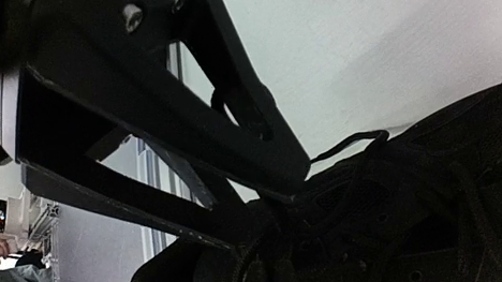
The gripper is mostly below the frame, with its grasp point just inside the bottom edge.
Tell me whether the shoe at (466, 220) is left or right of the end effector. right
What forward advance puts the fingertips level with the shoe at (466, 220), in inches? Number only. 0.5
